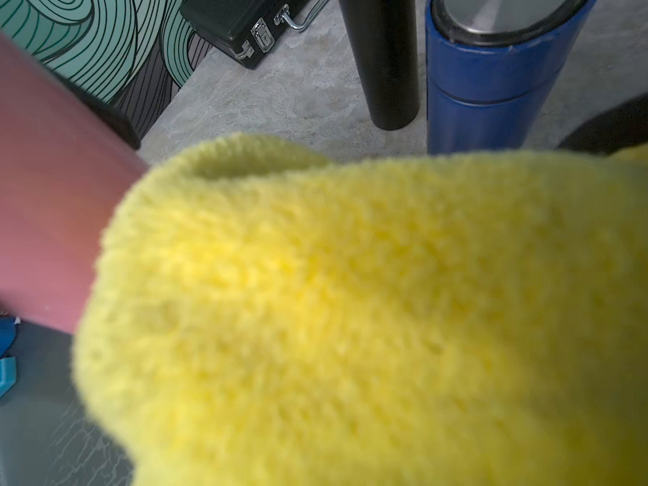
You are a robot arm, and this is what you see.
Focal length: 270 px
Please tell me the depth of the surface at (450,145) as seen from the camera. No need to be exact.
18 cm
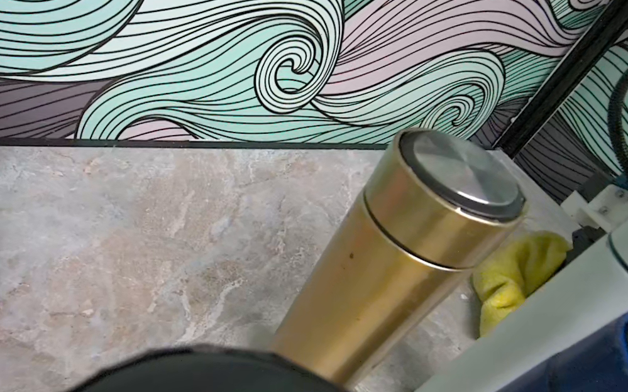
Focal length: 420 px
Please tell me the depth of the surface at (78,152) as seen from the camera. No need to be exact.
44 cm
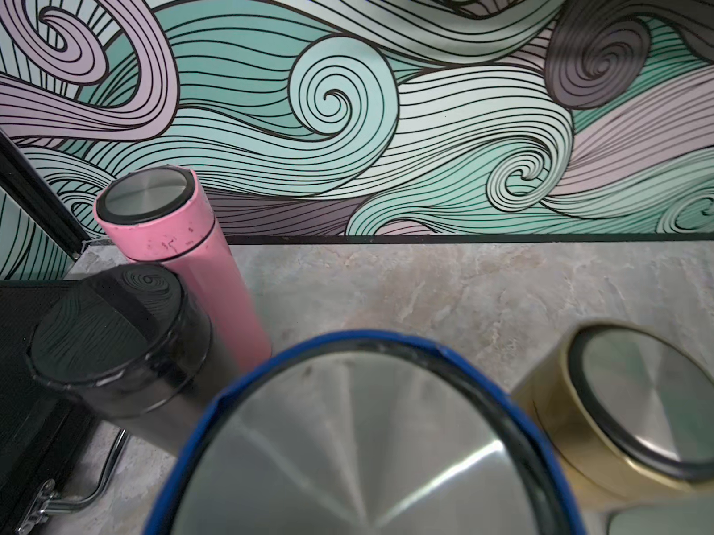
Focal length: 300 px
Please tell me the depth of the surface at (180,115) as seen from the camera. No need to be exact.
40 cm
